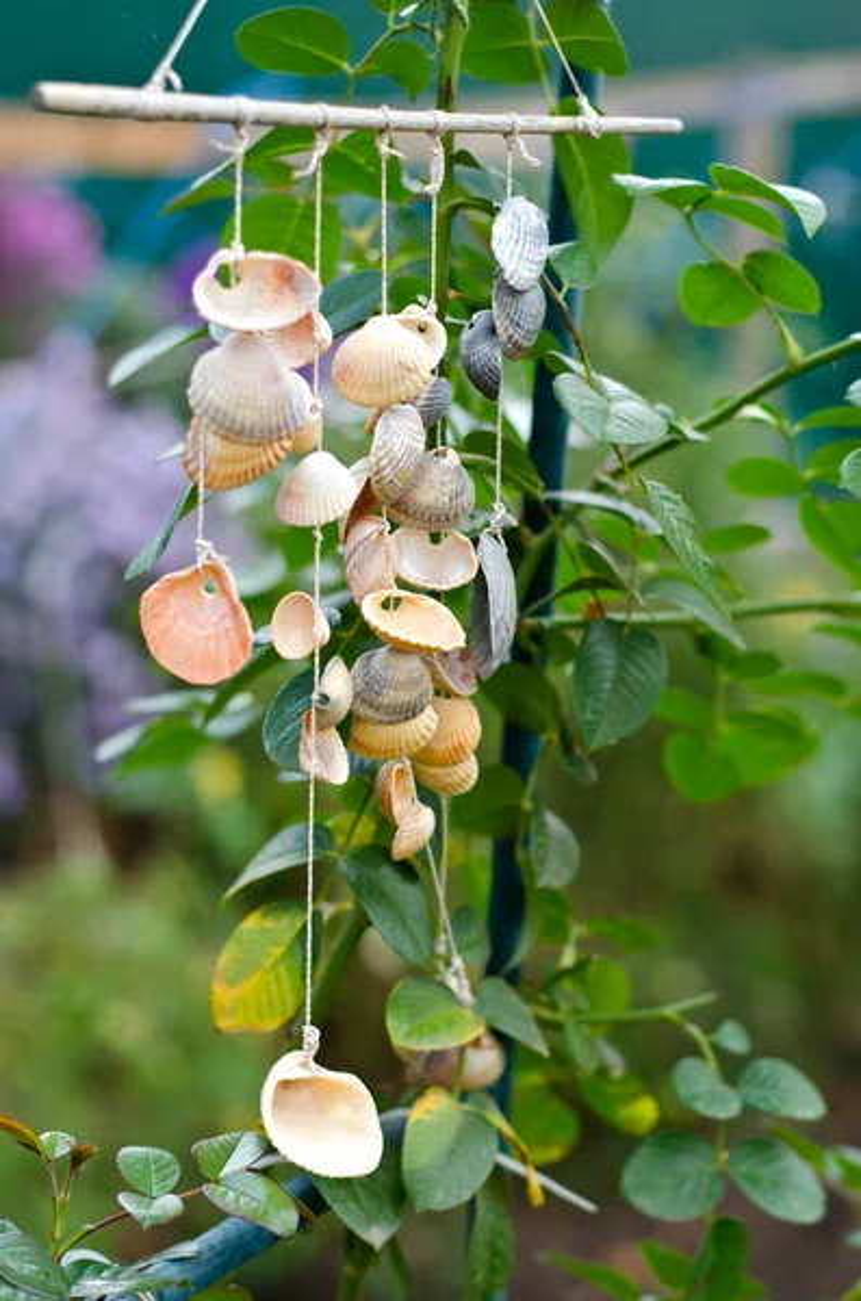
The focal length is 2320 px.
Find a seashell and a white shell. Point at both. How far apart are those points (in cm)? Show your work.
Seashell: pixel (493, 608), depth ≈ 65.0 cm
White shell: pixel (322, 1119), depth ≈ 62.8 cm
Difference across the image ≈ 14.6 cm
Depth difference = 65.0 - 62.8 = 2.2 cm
Straight-line distance = √(difference across the image² + depth difference²) = √(14.6² + 2.2²) = 14.8 cm
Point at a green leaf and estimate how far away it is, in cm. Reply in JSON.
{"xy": [686, 540], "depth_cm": 65.3}
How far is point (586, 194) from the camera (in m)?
0.721
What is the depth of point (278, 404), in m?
0.589
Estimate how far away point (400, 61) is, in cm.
73.0
